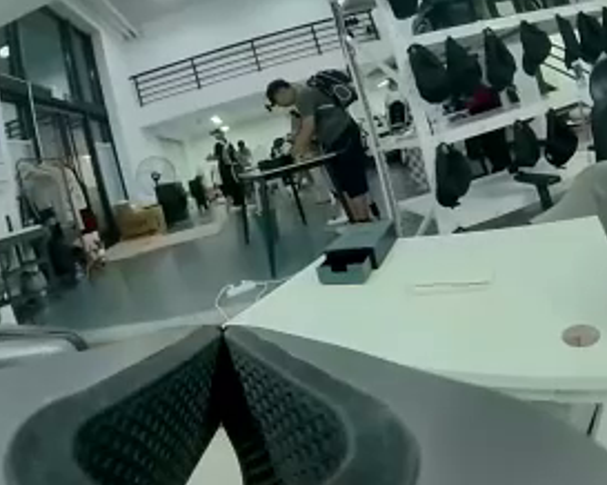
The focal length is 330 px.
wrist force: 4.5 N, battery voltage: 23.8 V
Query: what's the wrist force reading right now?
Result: the wrist force reads 4.5 N.
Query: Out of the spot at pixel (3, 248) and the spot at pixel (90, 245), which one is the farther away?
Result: That would be the spot at pixel (90, 245).
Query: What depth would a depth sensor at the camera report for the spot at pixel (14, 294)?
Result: 238 centimeters from the camera.
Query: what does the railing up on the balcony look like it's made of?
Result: it looks like dark painted metal.
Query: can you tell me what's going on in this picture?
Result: a gripper is held over a white table in a big bright room, with a person wearing a backpack leaning over another table and dark bags hanging on racks to the right.
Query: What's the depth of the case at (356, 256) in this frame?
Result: The camera is 96 centimeters from the case at (356, 256).
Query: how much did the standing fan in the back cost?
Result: can't tell that from a photo
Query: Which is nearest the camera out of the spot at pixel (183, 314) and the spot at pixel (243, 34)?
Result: Closer: the spot at pixel (183, 314)
